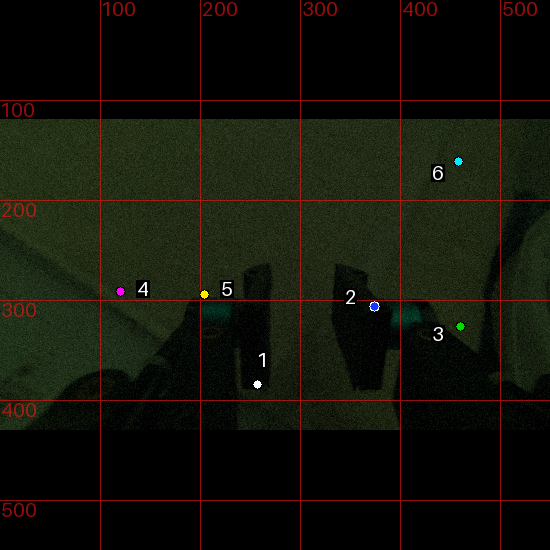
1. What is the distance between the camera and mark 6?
~21.2 centimeters
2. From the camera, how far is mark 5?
~15.0 centimeters
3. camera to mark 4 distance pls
~14.9 centimeters
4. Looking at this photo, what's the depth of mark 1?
~8.0 centimeters
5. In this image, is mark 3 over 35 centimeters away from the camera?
nope
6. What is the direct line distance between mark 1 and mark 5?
~8.0 centimeters
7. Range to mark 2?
~7.6 centimeters
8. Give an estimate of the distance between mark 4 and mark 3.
~18.1 centimeters
